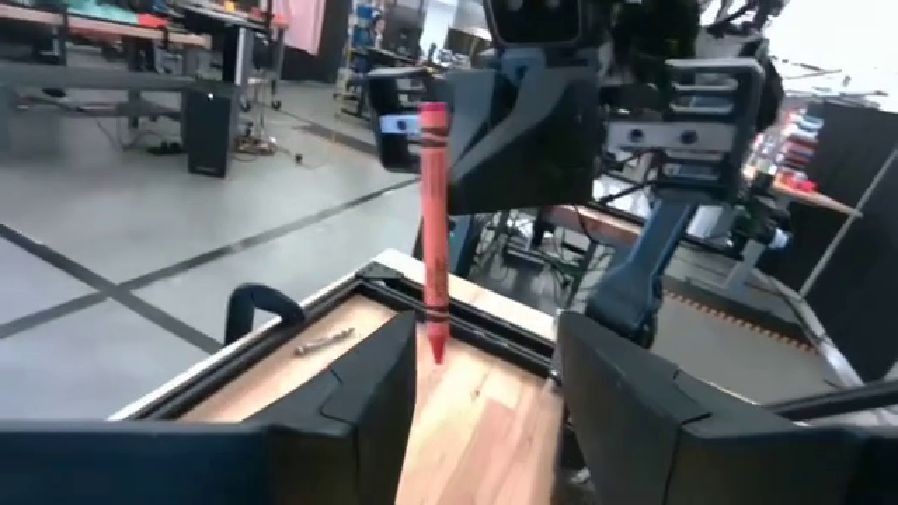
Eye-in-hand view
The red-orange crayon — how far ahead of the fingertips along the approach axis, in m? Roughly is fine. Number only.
0.05
